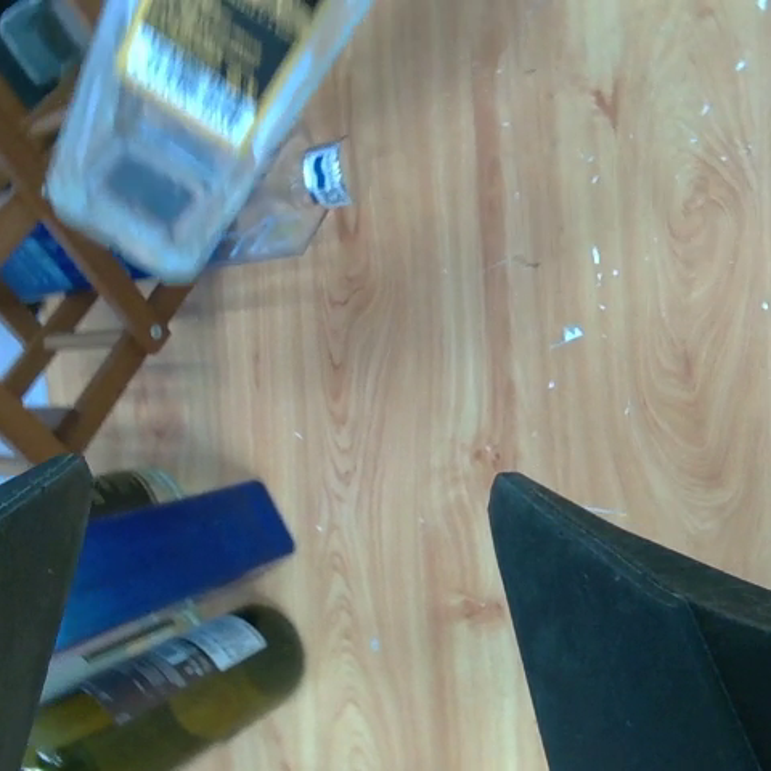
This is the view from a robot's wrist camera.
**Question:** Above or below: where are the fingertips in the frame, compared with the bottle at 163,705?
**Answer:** above

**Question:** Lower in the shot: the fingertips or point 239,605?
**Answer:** point 239,605

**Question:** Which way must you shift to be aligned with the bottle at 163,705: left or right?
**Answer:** left

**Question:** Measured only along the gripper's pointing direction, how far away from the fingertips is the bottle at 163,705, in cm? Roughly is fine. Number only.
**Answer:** 3

